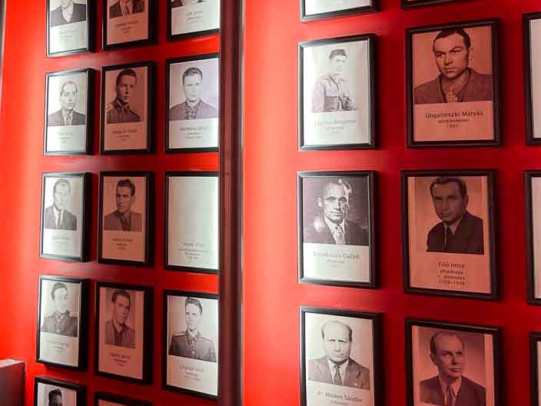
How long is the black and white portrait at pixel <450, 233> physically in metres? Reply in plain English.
About 0.28 m.

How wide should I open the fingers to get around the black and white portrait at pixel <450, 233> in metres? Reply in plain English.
Probably around 0.20 m.

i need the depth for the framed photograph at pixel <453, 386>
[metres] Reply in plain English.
Roughly 2.22 m from the viewpoint.

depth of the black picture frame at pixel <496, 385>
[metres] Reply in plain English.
Roughly 2.18 m from the viewpoint.

